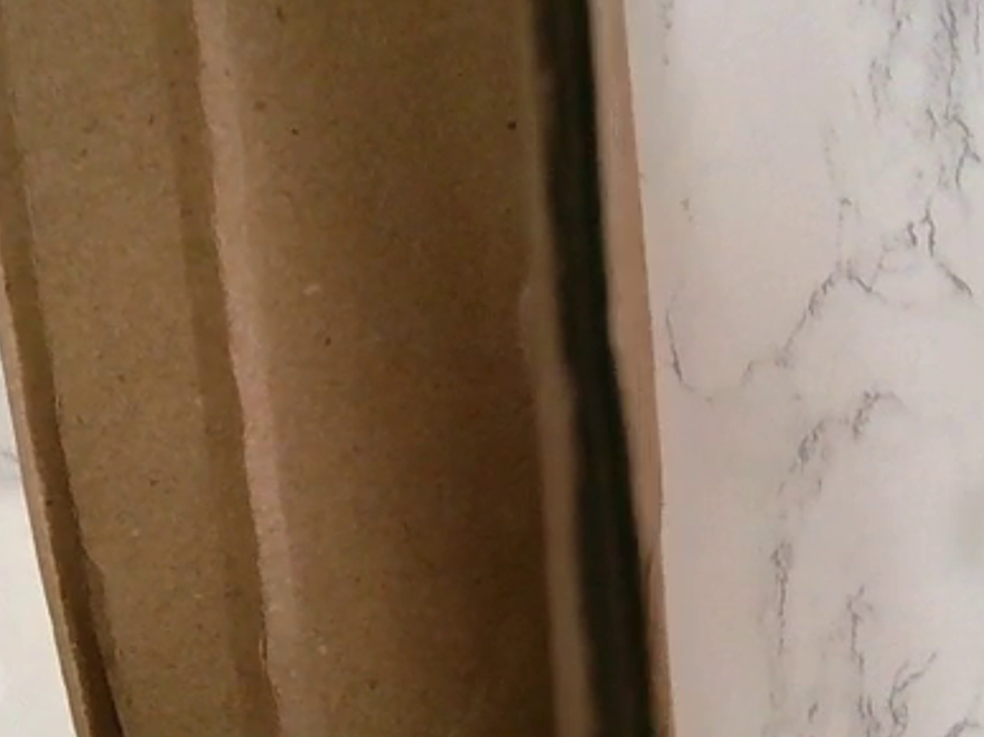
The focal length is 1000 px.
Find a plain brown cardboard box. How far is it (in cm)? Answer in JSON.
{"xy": [247, 49], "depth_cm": 6.1}
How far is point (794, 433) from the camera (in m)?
0.275
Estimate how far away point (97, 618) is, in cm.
6.9
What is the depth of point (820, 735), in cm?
27.8
